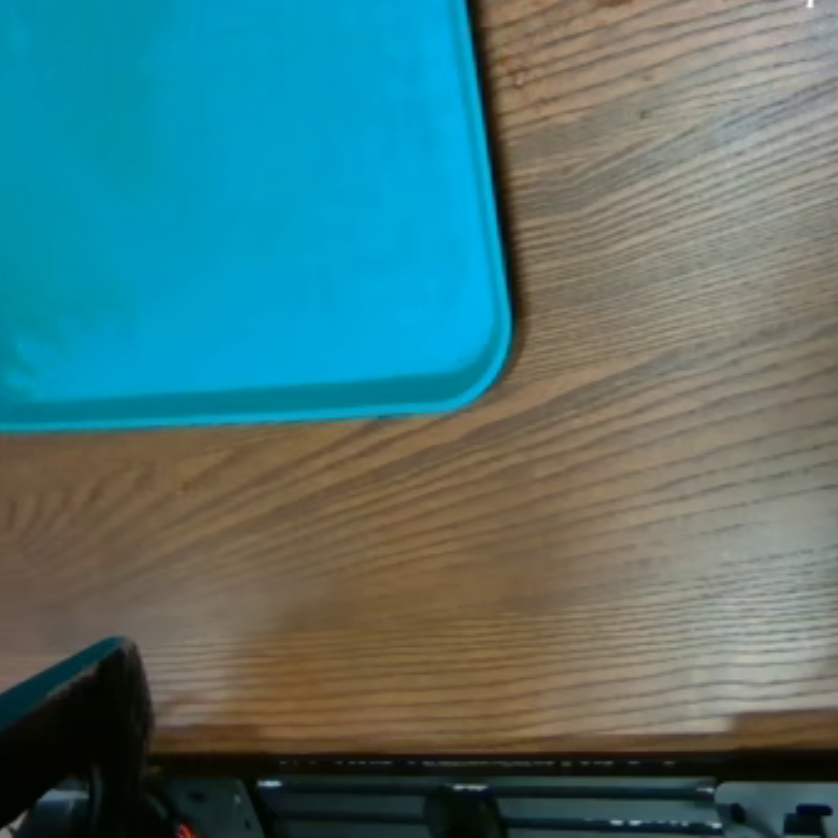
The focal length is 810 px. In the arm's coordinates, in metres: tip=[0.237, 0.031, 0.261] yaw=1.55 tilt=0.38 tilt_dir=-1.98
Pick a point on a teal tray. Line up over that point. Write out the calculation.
Teal tray: at (176, 132)
Spot straight below the gripper: (754, 304)
Offset right in the picture ≈ -0.302 m
Offset up in the picture ≈ 0.071 m
Picture right, in the arm's axes = (cos(yaw), sin(yaw)) = (cos(1.55), sin(1.55)) = (0.021, 1.000)
Picture up, in the arm's axes = (-sin(yaw), cos(yaw)) = (-1.000, 0.021)
Move = offset right × picture right + offset up × picture up = -0.302 × (0.021, 1.000) + 0.071 × (-1.000, 0.021) = (-0.077, -0.301) m
New position = tip + move = (0.237, 0.031) + (-0.077, -0.301) = (0.160, -0.270) m
Distance to move = √((-0.077)² + (-0.301)²) = 0.311 m
Lined up before the move (within 0.02 m)? 0.311 ≥ 0.02, so no
